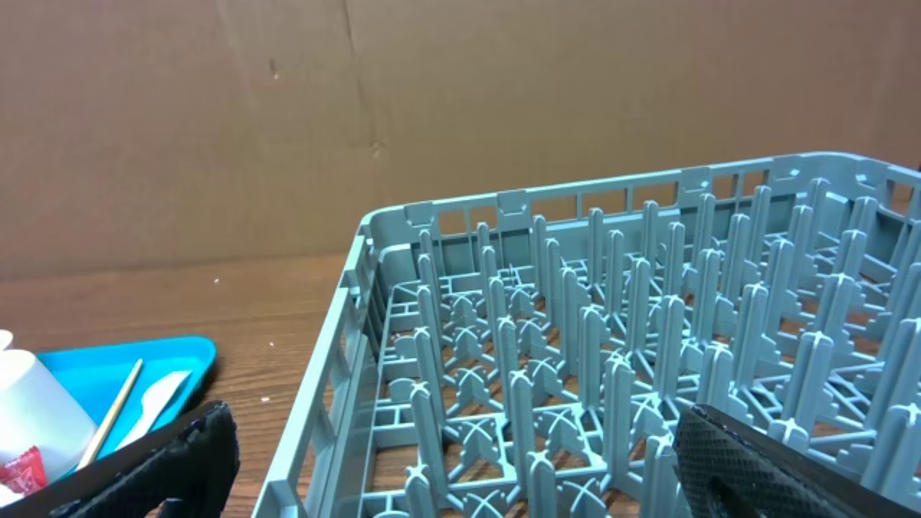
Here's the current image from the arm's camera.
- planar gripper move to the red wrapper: left by 0.282 m, down by 0.184 m
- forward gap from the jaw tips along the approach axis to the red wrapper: 0.141 m
